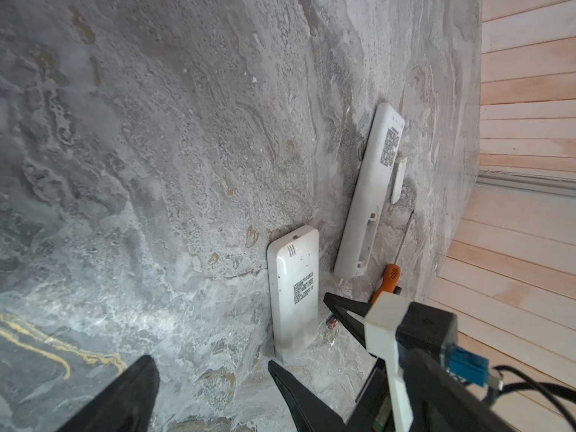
The point at (300, 368) or the point at (410, 259): which one is nearer the camera?
The point at (300, 368)
What's the camera's distance to the point at (140, 5) in centimetres?
11.4 centimeters
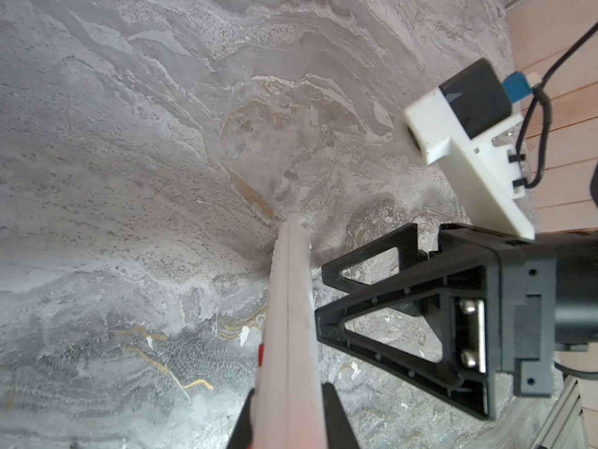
The point at (53, 68) or the point at (281, 84): which one is nearer the camera?
The point at (53, 68)
What's the camera's distance to the point at (582, 442) in centimetres?
59.6 centimeters
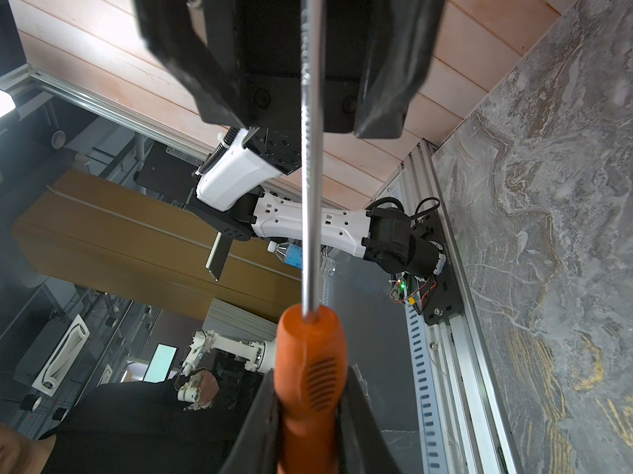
The point at (494, 347) or the point at (392, 313): which one is nearer the camera?
The point at (494, 347)
What's the camera's distance to the point at (569, 139) in centimetres?
34.5 centimeters
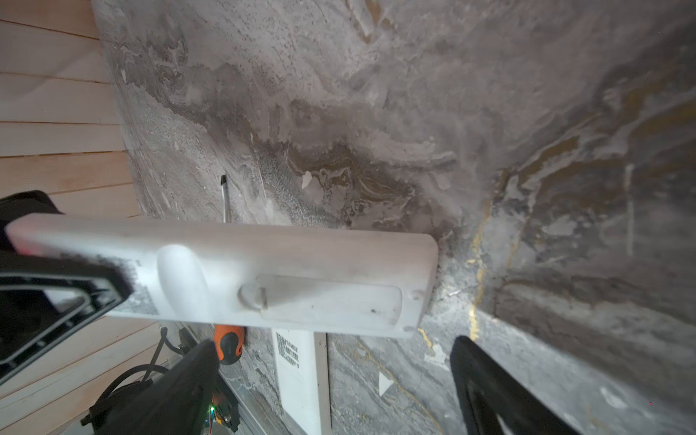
The point at (143, 413) or the point at (469, 28): which one is nearer the camera?
The point at (143, 413)
What's the camera's distance to the point at (393, 161) in centimetres?
11.5 centimeters
